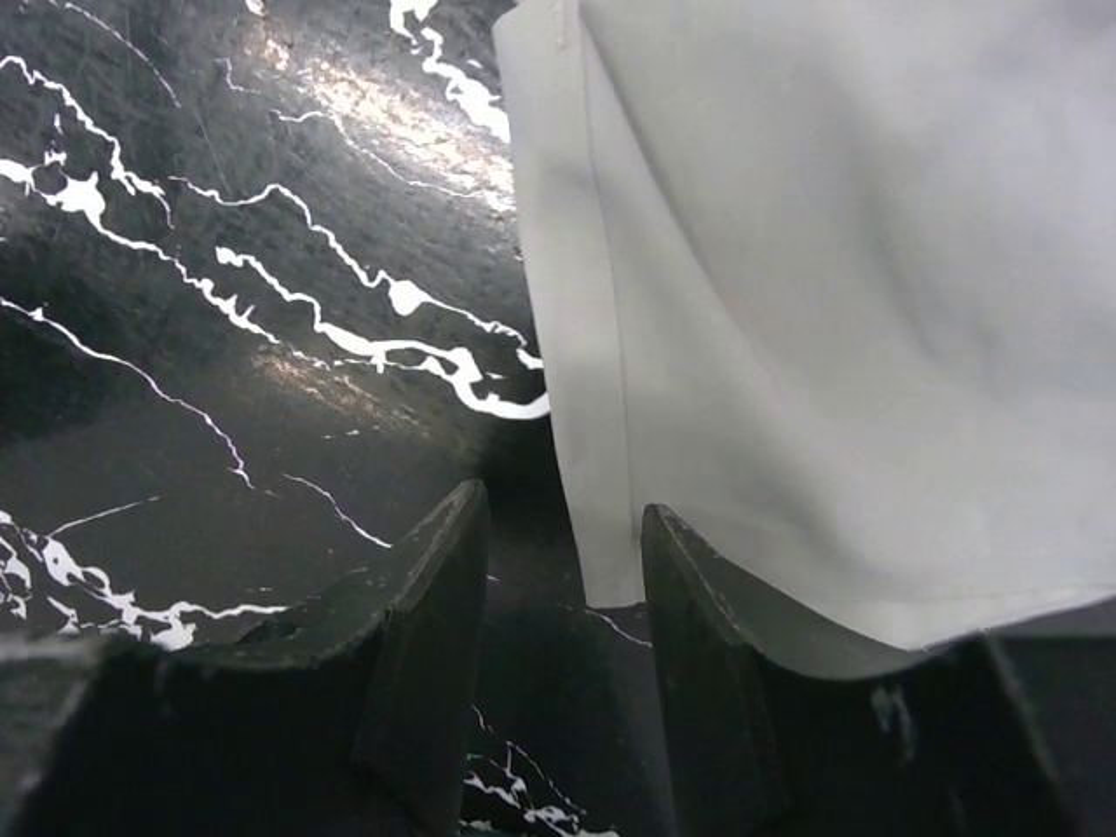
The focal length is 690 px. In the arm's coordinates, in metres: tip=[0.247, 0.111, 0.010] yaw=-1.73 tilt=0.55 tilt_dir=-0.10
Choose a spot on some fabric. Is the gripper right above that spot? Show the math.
Fabric: pixel (820, 222)
Spot straight below the gripper: (558, 503)
Gap right in the picture ≈ 0.052 m
Gap up in the picture ≈ 0.061 m
Picture right, in the arm's axes = (cos(yaw), sin(yaw)) = (cos(-1.73), sin(-1.73)) = (-0.159, -0.987)
Picture up, in the arm's axes = (-sin(yaw), cos(yaw)) = (0.987, -0.159)
Move = gap right × picture right + gap up × picture up = 0.052 × (-0.159, -0.987) + 0.061 × (0.987, -0.159) = (0.052, -0.061) m
Goal = tip + move = (0.247, 0.111) + (0.052, -0.061) = (0.299, 0.050) m
Length of the move = √(0.052² + (-0.061)²) = 0.080 m
Lined up (within 0.02 m)? 0.080 ≥ 0.02, so no
